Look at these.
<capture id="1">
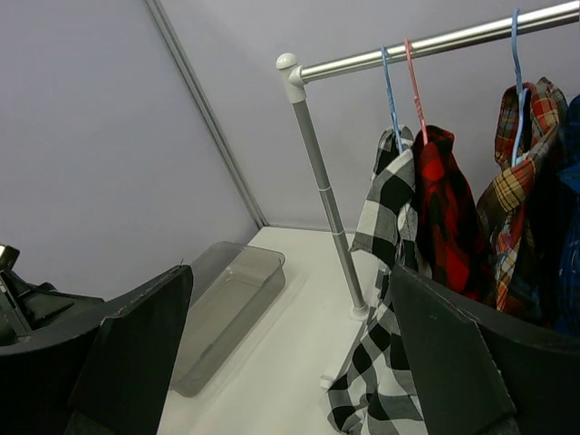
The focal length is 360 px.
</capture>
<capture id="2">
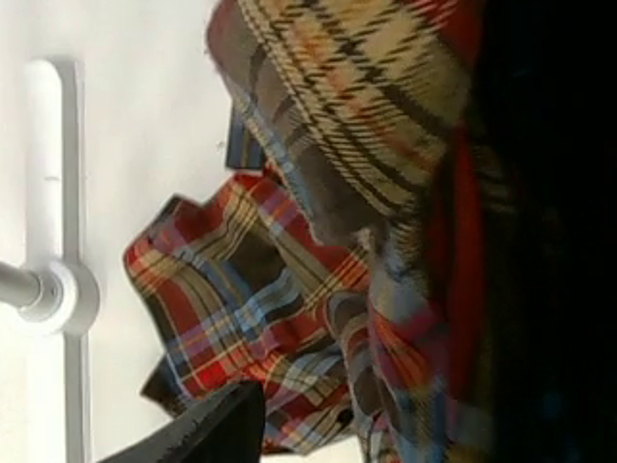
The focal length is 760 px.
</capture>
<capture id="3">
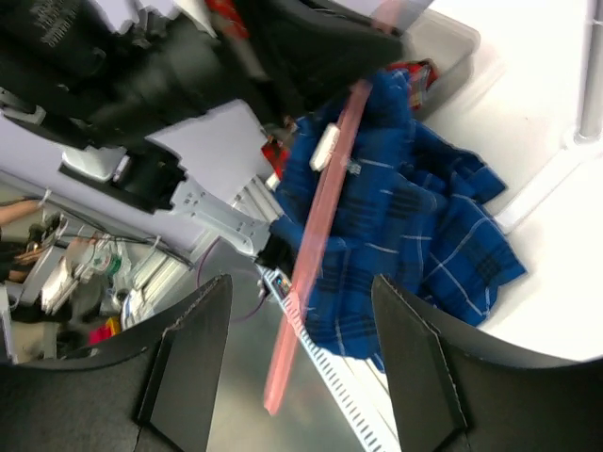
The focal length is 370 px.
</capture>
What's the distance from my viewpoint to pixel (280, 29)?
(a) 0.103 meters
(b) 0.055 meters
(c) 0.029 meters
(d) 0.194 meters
d
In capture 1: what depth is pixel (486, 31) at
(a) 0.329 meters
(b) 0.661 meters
a
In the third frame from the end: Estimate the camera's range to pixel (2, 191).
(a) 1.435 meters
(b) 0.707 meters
b
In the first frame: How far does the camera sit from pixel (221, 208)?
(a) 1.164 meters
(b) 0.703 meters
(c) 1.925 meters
a
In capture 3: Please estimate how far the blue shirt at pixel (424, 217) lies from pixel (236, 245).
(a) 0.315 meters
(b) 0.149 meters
a
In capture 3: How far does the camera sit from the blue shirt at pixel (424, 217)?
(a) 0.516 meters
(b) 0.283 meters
a
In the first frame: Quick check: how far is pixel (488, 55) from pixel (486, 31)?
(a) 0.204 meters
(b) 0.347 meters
b
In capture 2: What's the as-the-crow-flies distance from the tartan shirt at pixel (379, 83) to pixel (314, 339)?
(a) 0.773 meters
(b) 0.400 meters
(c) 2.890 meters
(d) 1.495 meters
b
